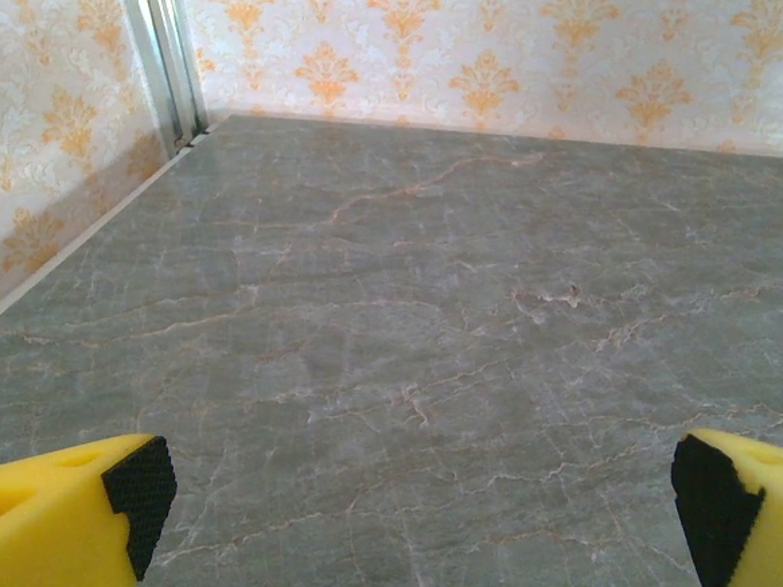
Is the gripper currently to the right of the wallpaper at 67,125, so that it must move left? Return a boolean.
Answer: true
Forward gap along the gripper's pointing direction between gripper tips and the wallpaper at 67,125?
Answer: Along the tool axis, the wallpaper at 67,125 sits beyond the tool tip by 0.329 meters.
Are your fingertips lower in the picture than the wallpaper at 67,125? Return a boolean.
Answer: True.
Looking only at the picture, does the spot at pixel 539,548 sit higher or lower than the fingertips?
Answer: The spot at pixel 539,548 is lower in the picture.
